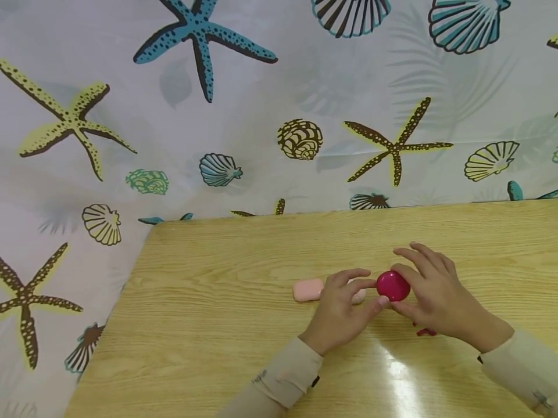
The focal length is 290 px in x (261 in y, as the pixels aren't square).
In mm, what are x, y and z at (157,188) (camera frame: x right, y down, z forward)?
(-267, -50, 672)

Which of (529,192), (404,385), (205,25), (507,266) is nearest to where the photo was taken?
(205,25)

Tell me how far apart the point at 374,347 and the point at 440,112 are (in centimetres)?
44.5

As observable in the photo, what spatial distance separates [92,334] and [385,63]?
2.334 ft

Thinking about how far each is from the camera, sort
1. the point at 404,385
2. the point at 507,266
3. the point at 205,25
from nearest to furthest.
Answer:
the point at 205,25 → the point at 404,385 → the point at 507,266

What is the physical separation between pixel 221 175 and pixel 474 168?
503mm

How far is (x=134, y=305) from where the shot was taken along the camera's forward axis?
0.620 meters

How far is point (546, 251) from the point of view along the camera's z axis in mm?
511

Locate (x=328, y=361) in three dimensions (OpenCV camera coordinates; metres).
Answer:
(0.080, 0.272, 0.463)

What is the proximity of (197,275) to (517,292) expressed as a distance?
0.610 m

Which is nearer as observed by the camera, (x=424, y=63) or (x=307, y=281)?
(x=424, y=63)

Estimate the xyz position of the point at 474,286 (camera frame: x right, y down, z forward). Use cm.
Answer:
(35.5, 15.8, 50.2)

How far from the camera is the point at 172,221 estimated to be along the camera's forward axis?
30.34 inches

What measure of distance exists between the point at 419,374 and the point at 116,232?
25.04 inches

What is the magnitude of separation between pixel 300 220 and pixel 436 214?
0.306m

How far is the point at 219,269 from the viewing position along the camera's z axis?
0.635 metres

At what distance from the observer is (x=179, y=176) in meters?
0.623

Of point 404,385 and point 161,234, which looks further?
point 161,234

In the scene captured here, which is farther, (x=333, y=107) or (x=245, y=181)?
(x=245, y=181)

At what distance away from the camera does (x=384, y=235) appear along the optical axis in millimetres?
612

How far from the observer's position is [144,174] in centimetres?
62.6

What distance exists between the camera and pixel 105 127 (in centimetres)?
53.8

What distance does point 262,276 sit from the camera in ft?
1.986
